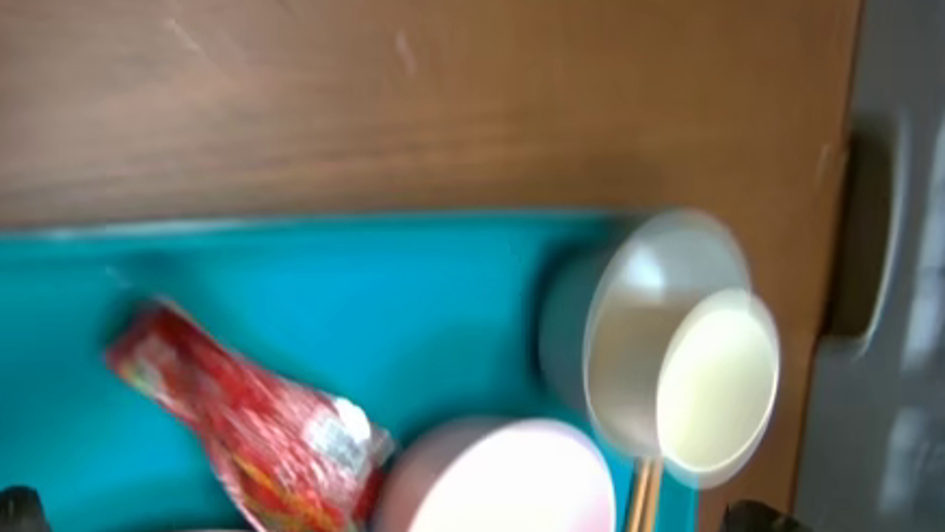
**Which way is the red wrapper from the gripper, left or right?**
left

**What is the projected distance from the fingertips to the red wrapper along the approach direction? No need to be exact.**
16 cm

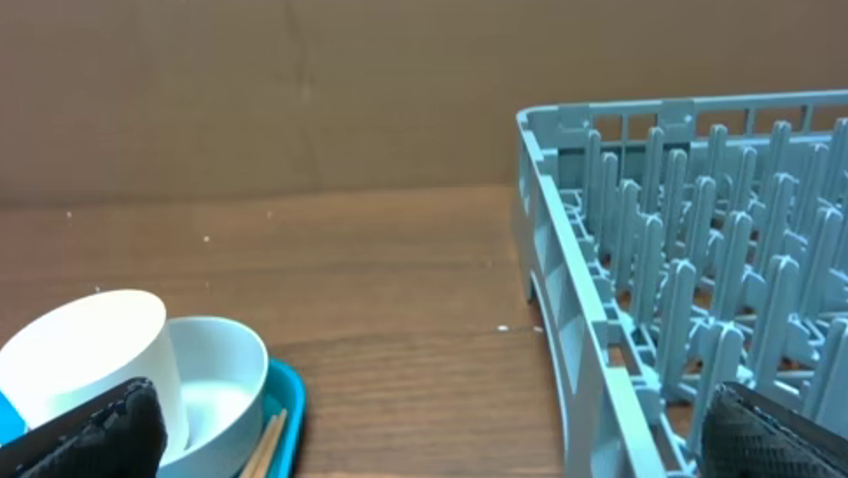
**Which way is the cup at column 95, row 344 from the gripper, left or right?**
left

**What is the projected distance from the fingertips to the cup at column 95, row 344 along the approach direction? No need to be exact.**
14 cm

